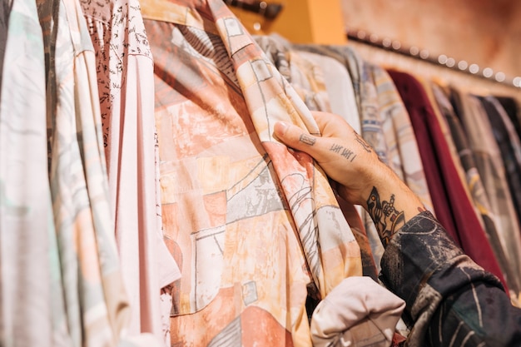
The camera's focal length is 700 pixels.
(1) Looking at this photo, what's the depth of the maroon garment at 444,175 in centimeters? Answer in JSON.
Solution: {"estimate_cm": 152}
